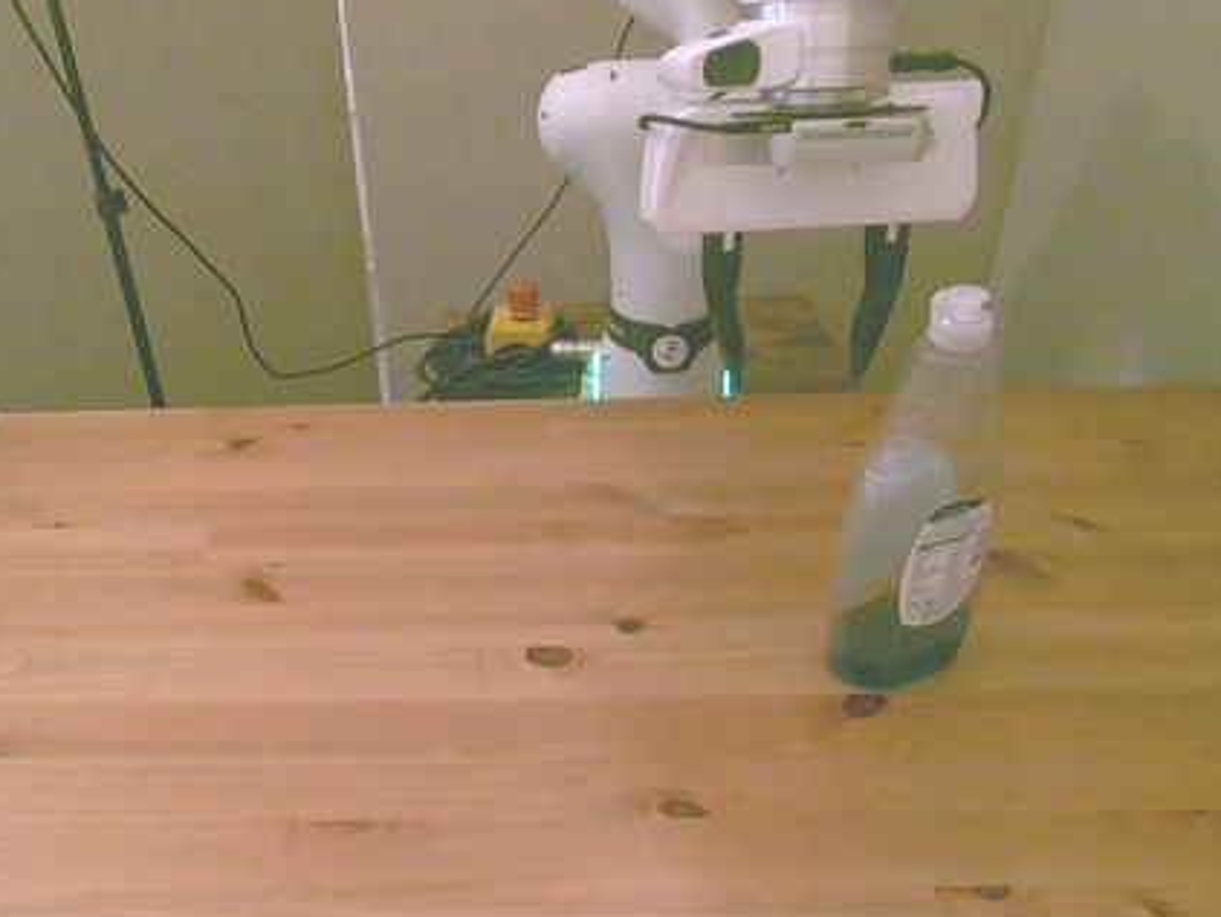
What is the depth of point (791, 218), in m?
0.674
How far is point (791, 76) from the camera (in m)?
0.624
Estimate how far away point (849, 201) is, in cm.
67.2
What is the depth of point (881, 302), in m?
0.704
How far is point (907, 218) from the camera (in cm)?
68.7
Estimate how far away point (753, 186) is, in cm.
66.5
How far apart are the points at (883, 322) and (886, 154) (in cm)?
10.3
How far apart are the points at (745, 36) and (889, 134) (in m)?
0.107
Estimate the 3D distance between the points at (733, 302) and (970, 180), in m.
0.153
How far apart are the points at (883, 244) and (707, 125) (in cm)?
13.6
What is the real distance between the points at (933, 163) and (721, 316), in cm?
14.9
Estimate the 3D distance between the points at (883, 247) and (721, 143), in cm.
12.3
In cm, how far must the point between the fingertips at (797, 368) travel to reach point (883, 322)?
5.9
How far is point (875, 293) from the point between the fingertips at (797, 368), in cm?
6.5
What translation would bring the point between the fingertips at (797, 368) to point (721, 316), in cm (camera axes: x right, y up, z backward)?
-5.4, 2.9, 2.8
